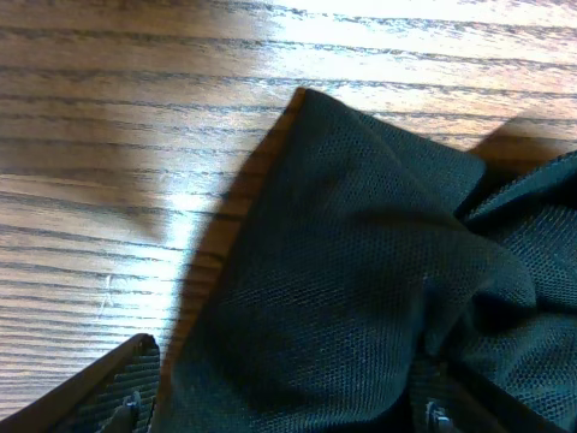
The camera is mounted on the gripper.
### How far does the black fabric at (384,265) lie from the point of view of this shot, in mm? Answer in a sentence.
Along the camera's viewing axis, the black fabric at (384,265) is 89 millimetres out.

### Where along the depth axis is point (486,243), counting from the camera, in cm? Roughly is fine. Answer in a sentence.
From the lens, point (486,243) is about 9 centimetres away.

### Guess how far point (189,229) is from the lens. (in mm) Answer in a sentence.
Measured from the camera, point (189,229) is 111 millimetres away.

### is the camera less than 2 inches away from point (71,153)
No

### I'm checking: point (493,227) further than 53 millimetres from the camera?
Yes

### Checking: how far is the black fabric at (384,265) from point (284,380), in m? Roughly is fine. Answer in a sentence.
The distance from the black fabric at (384,265) to point (284,380) is 0.03 metres.

